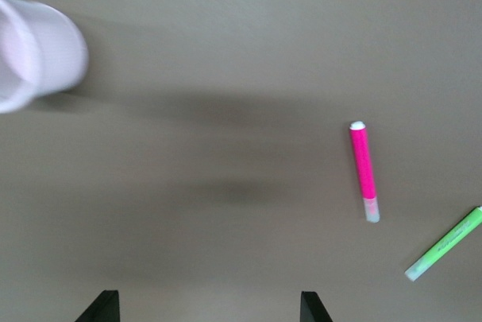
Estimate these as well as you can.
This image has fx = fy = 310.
- Which way is the pink marker near 357,128 from the hand, and how far along each of the hand's axes, in inches? No need to be exact. Answer in JSON. Positive means right and down and forward.
- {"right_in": 6, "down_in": -4, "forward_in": 7}
- Distance the end effector must still advance to draw even with the lime green marker near 451,241, in inches? No need to be exact. Answer in JSON.
- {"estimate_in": 9}
- How far sideways must you move the gripper to be aligned with the lime green marker near 451,241, in inches? No need to be exact. Answer in JSON. Positive means right.
- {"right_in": 12}
